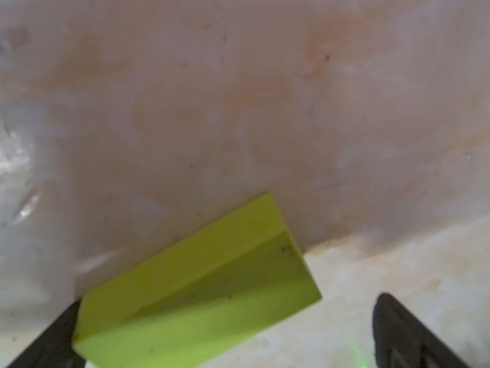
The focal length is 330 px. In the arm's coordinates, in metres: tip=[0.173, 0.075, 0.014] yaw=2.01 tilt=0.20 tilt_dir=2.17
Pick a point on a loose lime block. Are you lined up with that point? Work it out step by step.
Loose lime block: at (185, 303)
Spot straight below the gripper: (226, 324)
Gap right in the image ≈ -0.012 m
Gap up in the image ≈ 0.013 m
Image right, in the arm's axes = (cos(yaw), sin(yaw)) = (cos(2.01), sin(2.01)) = (-0.425, 0.905)
Image up, in the arm's axes = (-sin(yaw), cos(yaw)) = (-0.905, -0.425)
Move = gap right · image right + gap up · image up = -0.012 · (-0.425, 0.905) + 0.013 · (-0.905, -0.425) = (-0.007, -0.016) m
Target = tip + move = (0.173, 0.075) + (-0.007, -0.016) = (0.166, 0.059) m
Length of the move = √((-0.007)² + (-0.016)²) = 0.017 m
Lined up (within 0.02 m)? 0.017 < 0.02, so yes
